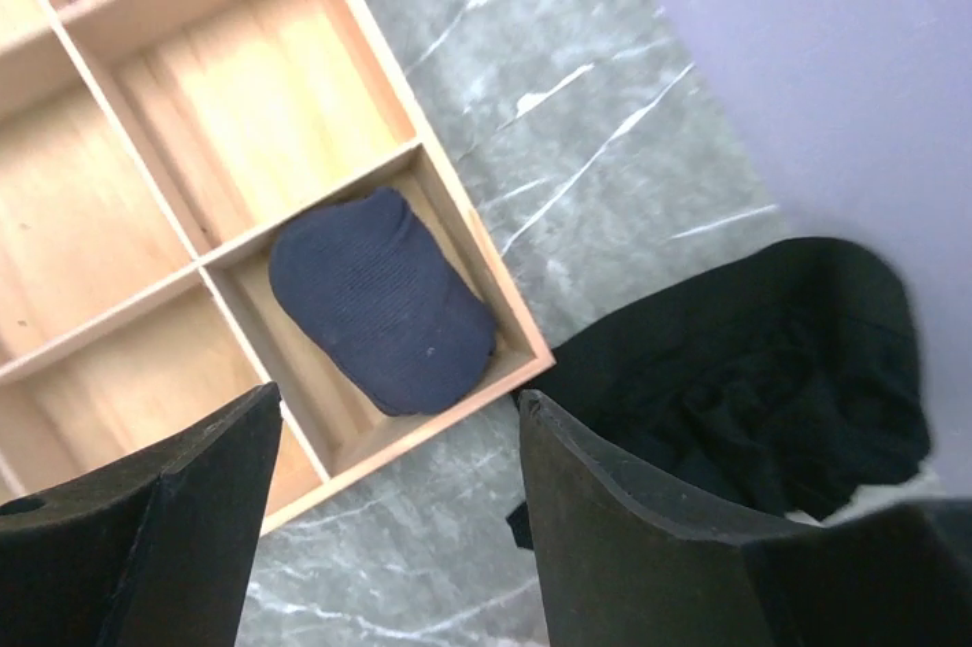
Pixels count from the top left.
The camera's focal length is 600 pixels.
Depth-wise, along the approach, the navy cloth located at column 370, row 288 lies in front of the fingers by 90 millimetres.
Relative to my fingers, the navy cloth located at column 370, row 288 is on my left.
